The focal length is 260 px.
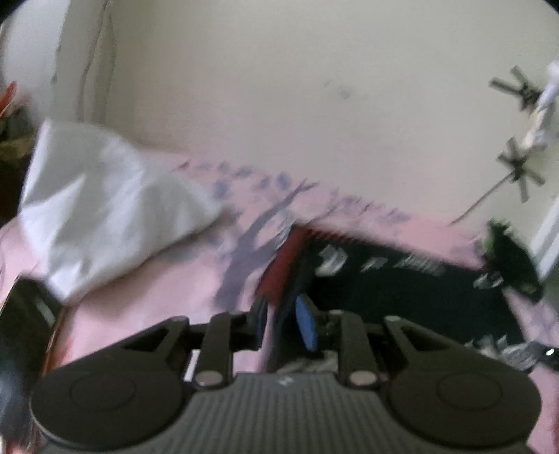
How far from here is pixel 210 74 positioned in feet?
1.35

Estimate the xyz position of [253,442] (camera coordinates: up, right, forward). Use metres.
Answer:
(-0.036, -0.006, 0.036)

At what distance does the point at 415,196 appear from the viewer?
0.53m

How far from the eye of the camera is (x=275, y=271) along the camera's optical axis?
23.1 centimetres

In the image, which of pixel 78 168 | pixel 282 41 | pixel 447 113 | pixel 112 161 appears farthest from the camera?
pixel 447 113

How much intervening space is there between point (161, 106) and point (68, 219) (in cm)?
38.0

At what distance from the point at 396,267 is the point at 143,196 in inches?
10.89

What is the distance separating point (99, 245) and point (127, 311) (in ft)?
0.21

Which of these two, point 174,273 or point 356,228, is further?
point 356,228

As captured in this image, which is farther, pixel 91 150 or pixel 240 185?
pixel 240 185

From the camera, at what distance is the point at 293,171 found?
519mm

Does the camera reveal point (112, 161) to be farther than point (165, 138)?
No

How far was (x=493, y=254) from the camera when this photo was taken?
0.42 metres

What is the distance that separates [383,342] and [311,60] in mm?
479

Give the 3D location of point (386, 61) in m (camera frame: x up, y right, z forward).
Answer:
(0.336, 0.191, 0.380)

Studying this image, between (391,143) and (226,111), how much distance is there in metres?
0.33

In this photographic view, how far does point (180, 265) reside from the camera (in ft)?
0.80

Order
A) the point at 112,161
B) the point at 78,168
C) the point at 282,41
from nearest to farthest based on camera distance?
the point at 78,168
the point at 112,161
the point at 282,41

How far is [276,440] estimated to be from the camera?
0.04 metres

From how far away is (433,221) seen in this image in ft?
1.81

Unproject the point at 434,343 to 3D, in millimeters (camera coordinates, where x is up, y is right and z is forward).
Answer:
(-33, 47, 68)

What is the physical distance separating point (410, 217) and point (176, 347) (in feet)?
1.89

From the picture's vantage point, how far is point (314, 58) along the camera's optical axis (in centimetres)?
39.1
